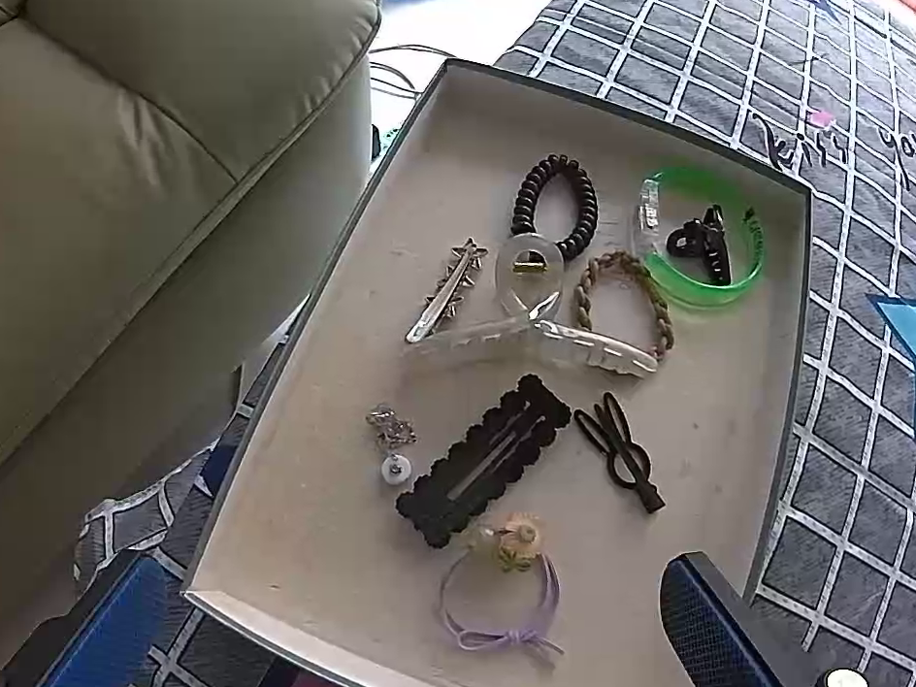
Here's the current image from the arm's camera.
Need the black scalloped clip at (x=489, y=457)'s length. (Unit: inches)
3.2 in
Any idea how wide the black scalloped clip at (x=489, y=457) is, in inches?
1.1 in
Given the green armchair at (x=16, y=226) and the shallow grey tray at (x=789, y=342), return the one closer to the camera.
the shallow grey tray
